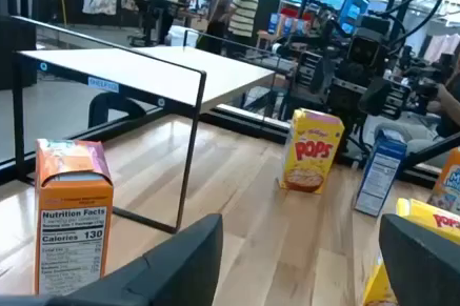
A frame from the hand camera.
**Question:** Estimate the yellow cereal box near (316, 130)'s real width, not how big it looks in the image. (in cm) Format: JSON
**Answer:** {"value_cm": 7.8}

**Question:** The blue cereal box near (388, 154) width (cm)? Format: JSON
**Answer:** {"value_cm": 4.5}

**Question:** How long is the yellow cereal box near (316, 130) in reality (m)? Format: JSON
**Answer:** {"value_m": 0.131}

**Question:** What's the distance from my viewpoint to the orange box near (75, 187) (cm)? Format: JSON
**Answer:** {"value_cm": 20.0}

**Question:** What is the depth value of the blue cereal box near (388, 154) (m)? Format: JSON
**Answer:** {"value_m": 0.497}

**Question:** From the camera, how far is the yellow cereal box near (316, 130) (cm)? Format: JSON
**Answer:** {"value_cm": 51.7}

